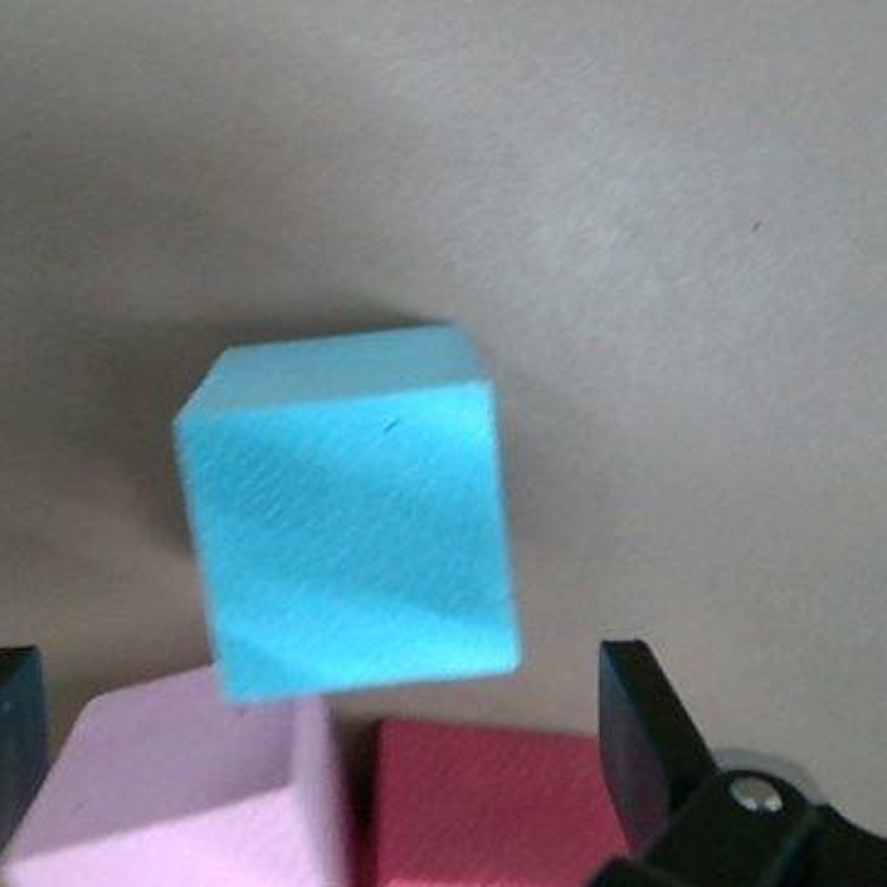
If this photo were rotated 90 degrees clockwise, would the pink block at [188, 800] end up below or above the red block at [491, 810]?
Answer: Above.
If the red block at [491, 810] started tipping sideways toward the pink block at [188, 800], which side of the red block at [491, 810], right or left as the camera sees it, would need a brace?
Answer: Left.
